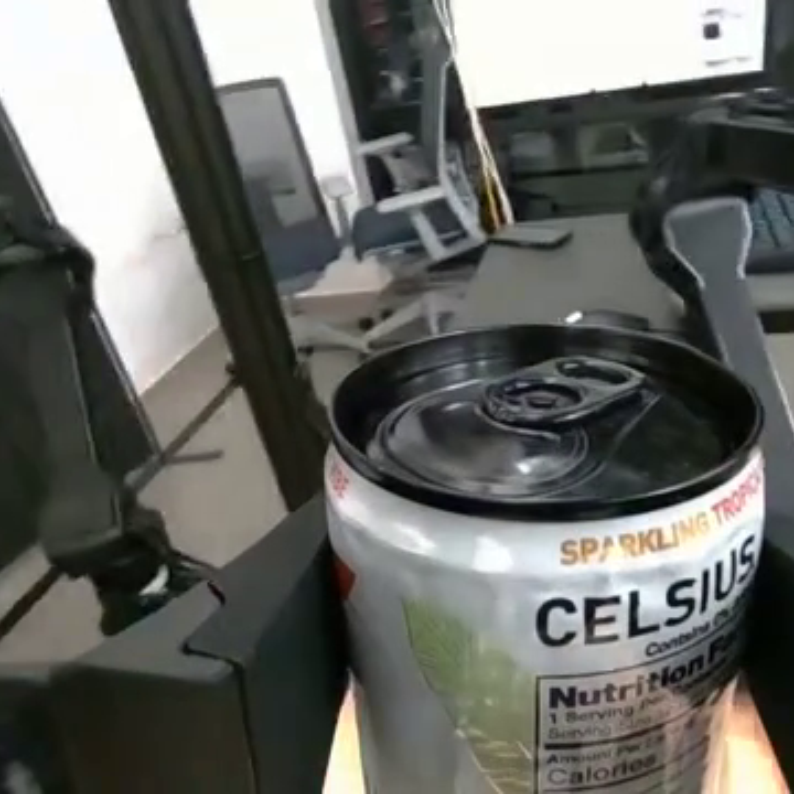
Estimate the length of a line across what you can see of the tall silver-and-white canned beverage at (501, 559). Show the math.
True size ≈ 4.7 cm
Opposite edges: (338, 559), (757, 559)
Size in pixels = 757 - 338 = 419 px
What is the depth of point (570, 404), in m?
0.09
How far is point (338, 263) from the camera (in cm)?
335.8
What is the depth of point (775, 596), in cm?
8.7
